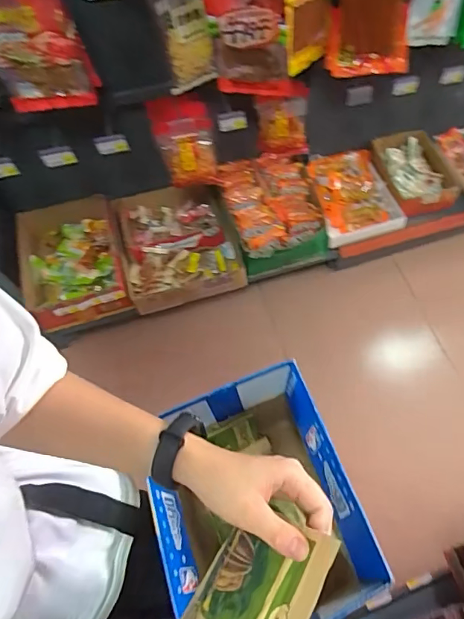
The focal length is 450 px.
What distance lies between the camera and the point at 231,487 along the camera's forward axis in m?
0.34

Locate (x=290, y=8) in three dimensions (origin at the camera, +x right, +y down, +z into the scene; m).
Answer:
(0.135, -0.626, 0.931)

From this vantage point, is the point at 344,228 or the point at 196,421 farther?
the point at 344,228

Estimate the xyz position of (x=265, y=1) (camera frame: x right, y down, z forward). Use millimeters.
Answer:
(81, -618, 908)

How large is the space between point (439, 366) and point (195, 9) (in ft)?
5.50

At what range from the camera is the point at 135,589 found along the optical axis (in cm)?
58.7

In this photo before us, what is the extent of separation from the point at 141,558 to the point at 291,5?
1.03m

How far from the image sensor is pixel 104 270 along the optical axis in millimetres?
1365

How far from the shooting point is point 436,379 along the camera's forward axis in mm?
1925

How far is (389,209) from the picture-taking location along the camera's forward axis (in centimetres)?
134.9

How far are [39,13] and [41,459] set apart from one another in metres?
0.80

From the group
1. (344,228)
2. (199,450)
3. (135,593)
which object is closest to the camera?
(199,450)

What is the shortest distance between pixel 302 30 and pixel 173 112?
0.38 m

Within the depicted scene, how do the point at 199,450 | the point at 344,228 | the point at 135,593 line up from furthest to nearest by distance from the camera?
the point at 344,228, the point at 135,593, the point at 199,450

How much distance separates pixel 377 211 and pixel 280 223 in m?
0.33

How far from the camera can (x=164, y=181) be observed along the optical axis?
1.40 metres

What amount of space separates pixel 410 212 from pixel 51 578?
134.7cm

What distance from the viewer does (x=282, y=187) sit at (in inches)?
55.32

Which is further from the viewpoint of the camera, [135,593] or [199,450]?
[135,593]

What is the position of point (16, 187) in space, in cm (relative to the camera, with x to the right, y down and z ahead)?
(-56.6, -33.8, 139.6)

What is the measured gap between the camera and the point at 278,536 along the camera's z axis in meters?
0.32

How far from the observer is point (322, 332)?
2.24 metres
